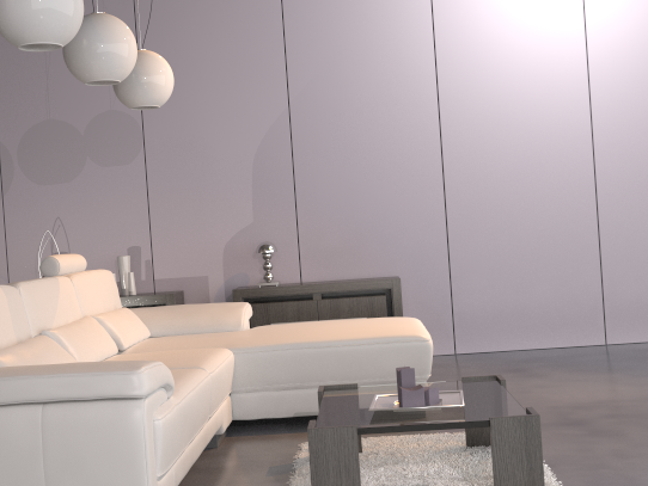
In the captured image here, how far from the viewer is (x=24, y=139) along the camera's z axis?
7.19 meters

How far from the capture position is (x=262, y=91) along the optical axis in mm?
7134

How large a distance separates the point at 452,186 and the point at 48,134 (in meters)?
2.76

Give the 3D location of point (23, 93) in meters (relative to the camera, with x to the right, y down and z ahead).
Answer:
(-2.05, -1.02, 7.19)

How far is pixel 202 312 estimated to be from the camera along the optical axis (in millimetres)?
5433

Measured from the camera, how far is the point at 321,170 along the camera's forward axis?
23.4ft

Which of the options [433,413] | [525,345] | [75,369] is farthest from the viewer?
[525,345]

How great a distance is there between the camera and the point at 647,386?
530 cm

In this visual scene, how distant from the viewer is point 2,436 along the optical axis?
9.62 ft

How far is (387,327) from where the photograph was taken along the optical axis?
494cm

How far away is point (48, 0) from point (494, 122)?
4187 mm

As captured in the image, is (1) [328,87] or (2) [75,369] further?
(1) [328,87]

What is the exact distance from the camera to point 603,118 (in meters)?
7.06

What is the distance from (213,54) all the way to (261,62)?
1.08 ft

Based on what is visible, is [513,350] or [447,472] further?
[513,350]

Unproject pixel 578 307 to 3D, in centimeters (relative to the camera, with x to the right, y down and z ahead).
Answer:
(169, 43, 708)

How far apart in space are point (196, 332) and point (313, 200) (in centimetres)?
201

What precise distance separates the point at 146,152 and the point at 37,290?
3076 millimetres

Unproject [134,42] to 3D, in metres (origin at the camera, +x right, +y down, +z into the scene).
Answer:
(-0.79, -0.83, 4.38)

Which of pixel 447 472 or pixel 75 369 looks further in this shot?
pixel 447 472

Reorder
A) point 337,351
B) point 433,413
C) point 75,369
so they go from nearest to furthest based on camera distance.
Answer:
point 75,369 → point 433,413 → point 337,351

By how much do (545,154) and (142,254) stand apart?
2.79 meters

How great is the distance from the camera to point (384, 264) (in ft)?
23.4
